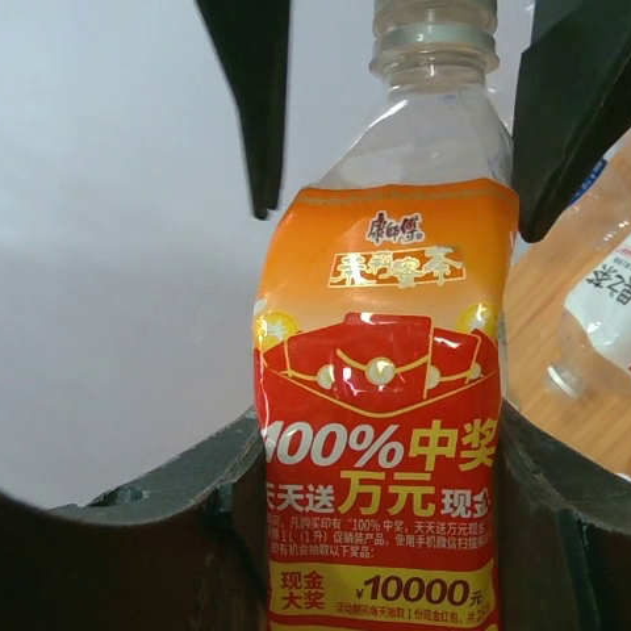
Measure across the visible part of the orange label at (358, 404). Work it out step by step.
True size ≈ 4.1 cm
Edge pixels: (257, 403), (499, 406)
Apparent size = sqrt((499 - 257)^2 + (406 - 403)^2) = 242 px
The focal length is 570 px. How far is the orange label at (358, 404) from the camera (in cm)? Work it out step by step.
Distance = focal length * true size / apparent size = 570 * 4.1 / 242 = 9.7 cm
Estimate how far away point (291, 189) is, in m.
0.640
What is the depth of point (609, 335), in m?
0.369
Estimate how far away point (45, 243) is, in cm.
61.3
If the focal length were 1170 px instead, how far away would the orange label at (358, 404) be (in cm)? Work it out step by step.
Distance = focal length * true size / apparent size = 1170 * 4.1 / 242 = 19.8 cm
